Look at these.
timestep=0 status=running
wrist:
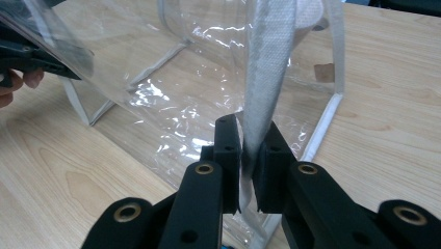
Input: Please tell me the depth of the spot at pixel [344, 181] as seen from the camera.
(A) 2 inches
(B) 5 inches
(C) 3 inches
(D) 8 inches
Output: D
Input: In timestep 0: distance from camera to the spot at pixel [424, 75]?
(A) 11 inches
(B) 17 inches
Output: A
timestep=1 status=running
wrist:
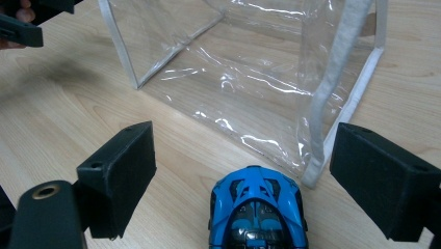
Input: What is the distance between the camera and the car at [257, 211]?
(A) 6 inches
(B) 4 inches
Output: A
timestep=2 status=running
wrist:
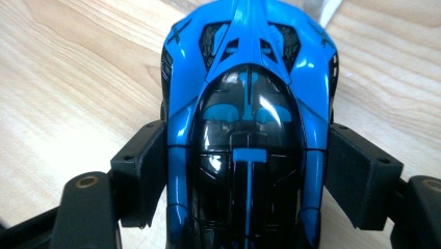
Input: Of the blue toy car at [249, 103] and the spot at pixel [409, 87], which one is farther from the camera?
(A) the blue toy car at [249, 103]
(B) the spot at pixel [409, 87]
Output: B
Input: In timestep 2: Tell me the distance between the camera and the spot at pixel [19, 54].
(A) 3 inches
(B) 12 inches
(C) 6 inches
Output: C
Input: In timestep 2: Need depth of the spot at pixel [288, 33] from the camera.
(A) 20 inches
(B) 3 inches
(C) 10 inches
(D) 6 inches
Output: B
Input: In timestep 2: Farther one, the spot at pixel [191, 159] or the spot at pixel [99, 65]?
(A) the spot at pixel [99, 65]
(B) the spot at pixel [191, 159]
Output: A
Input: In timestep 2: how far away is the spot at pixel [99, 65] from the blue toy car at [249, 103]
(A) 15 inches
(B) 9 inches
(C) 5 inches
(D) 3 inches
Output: C
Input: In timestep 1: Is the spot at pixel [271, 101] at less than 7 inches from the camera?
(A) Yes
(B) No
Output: B
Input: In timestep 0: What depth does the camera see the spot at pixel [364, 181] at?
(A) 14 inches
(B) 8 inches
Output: B
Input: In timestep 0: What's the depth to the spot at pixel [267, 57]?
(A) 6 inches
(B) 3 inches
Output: B
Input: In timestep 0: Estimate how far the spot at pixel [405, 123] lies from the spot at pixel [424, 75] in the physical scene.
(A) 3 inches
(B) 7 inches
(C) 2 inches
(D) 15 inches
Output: A
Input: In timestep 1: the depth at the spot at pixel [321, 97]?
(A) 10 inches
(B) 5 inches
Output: B
